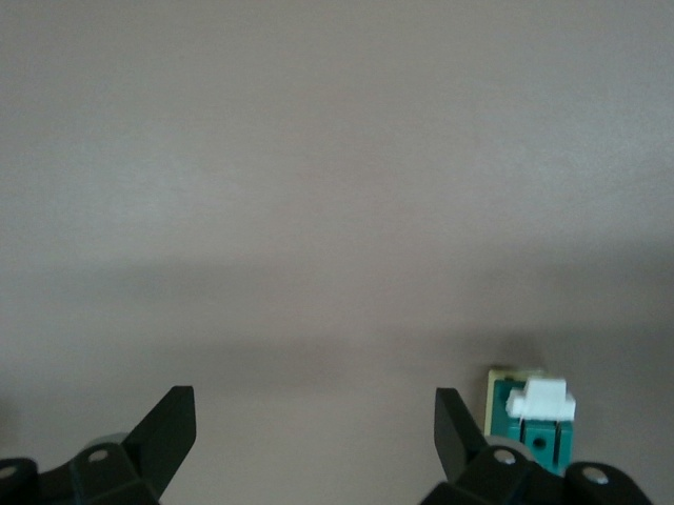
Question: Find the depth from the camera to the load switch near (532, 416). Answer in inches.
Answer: 10.1 in

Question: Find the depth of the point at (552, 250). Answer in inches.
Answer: 11.6 in

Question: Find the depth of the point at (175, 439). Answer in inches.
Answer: 5.3 in

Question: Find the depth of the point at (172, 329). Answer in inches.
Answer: 12.8 in

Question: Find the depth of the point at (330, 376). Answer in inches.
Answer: 12.5 in

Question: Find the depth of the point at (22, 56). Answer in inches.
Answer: 12.4 in

